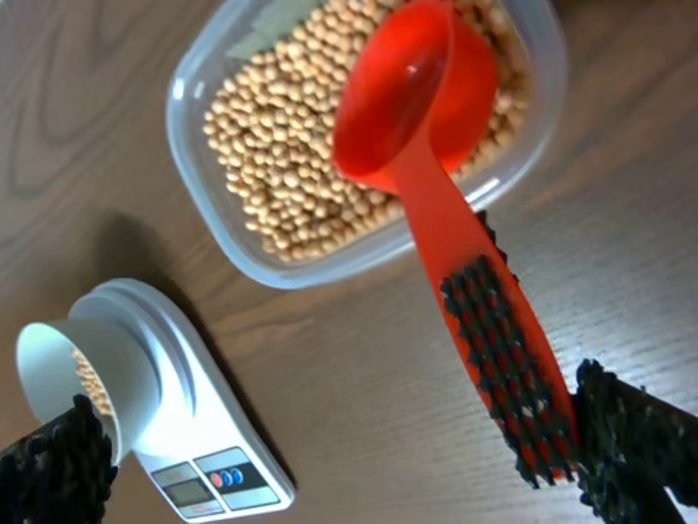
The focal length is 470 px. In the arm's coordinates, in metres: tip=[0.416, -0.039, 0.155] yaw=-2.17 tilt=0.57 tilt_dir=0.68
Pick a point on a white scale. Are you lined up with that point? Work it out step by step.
White scale: pixel (215, 472)
Going straight down, the gripper lands at: (501, 254)
Error right in the image: about -0.195 m
Error up in the image: about -0.207 m
Image right, in the arm's axes = (cos(yaw), sin(yaw)) = (cos(-2.17), sin(-2.17)) = (-0.564, -0.826)
Image up, in the arm's axes = (-sin(yaw), cos(yaw)) = (0.826, -0.564)
Move = error right * image right + error up * image up = -0.195 * (-0.564, -0.826) + (-0.207) * (0.826, -0.564) = (-0.061, 0.278) m
New position = tip + move = (0.416, -0.039) + (-0.061, 0.278) = (0.355, 0.239) m
Length of the move = sqrt((-0.061)^2 + 0.278^2) = 0.285 m
Lined up (within 0.02 m)? 0.285 >= 0.02, so no
